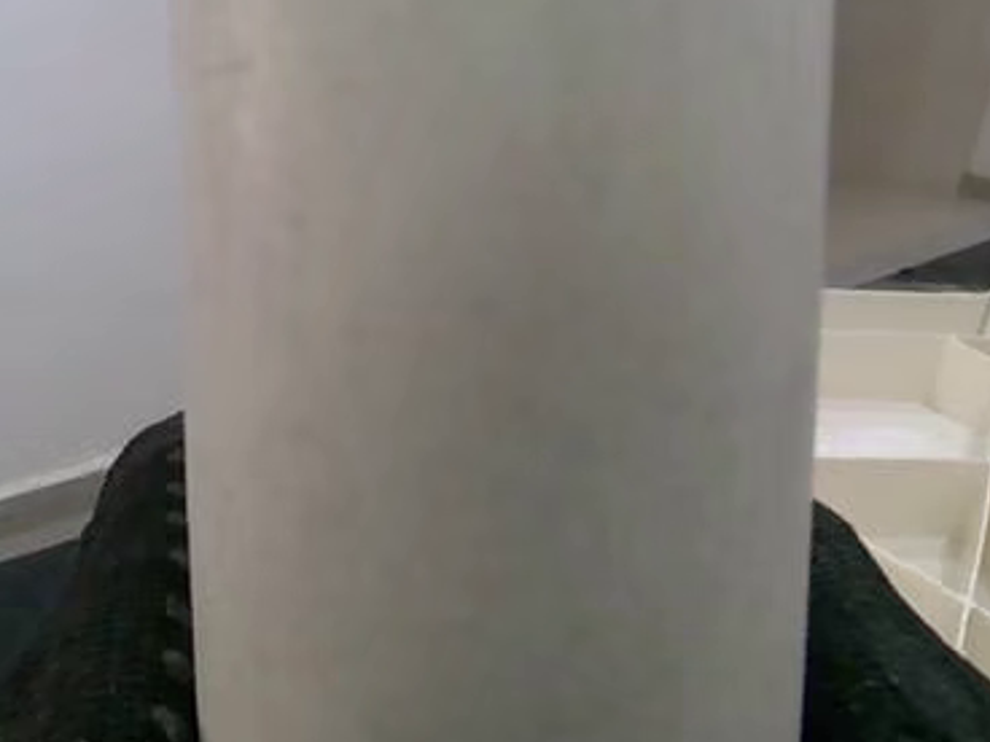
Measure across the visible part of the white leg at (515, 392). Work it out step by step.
Real size: about 3.4 cm
Opposite edges: (192, 392), (813, 392)
Size in pixels = 813 - 192 = 621 px
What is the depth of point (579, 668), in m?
0.054
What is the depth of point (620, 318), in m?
0.053
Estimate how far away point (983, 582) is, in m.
0.379
